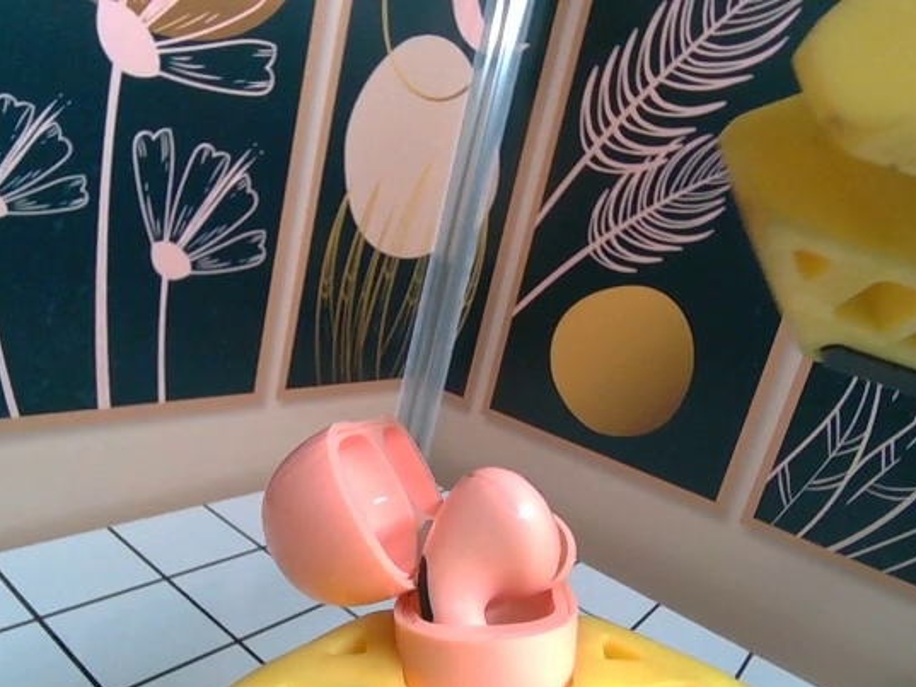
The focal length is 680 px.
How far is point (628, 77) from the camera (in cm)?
75.1
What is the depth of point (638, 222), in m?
0.76
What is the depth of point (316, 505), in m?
0.07
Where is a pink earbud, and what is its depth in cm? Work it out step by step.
Position in the image: (498, 546)
Edges: (423, 580), (548, 510)
Size in pixels = √((548 - 423)² + (580 - 510)²) = 143 px
Actual size ≈ 1.6 cm
Depth = focal length × actual size / size in pixels = 680 × 1.6 / 143 = 7.6 cm
